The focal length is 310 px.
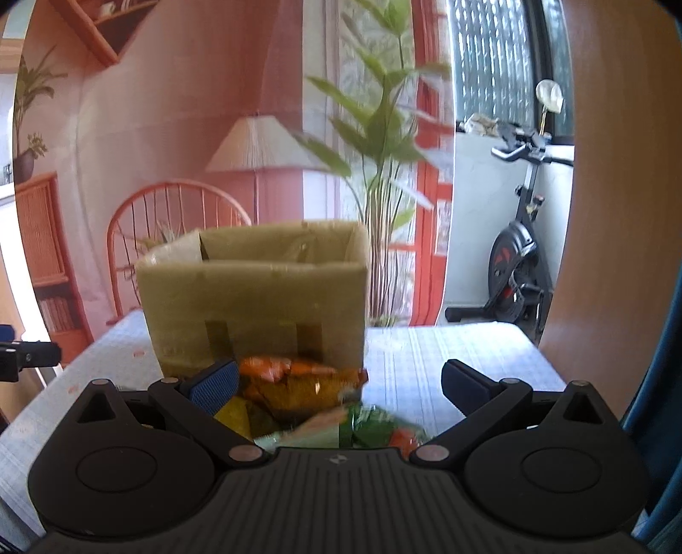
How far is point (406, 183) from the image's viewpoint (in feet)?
2.382

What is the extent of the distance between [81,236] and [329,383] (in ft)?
2.434

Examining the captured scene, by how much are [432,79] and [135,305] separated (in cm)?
94.6

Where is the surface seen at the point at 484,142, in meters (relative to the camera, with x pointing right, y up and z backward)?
(0.782, 0.744, -1.450)

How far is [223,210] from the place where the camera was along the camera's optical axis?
2.210ft

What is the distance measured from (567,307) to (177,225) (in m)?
0.832

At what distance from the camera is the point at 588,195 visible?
0.396 m

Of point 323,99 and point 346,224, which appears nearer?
point 346,224

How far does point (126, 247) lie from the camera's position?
2.132 feet

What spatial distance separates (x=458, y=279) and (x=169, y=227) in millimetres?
1520

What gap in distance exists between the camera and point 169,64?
51.4 cm

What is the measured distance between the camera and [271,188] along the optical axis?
67.7 centimetres

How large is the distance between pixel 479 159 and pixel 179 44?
1495 millimetres

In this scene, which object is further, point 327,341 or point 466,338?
point 466,338

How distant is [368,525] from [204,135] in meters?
0.729

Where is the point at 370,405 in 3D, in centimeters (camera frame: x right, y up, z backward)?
(4.6, -17.2, -42.2)

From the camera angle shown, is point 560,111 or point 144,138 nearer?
point 144,138

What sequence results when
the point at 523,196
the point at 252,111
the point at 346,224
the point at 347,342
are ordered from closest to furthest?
the point at 347,342 < the point at 346,224 < the point at 252,111 < the point at 523,196

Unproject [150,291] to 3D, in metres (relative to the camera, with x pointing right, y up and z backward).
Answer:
(-0.230, -0.011, -0.344)

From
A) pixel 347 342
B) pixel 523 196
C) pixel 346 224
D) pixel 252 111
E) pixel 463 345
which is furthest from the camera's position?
pixel 523 196

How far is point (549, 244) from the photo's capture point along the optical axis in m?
1.231

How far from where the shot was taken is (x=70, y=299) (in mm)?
643

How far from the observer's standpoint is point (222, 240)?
1.680 ft
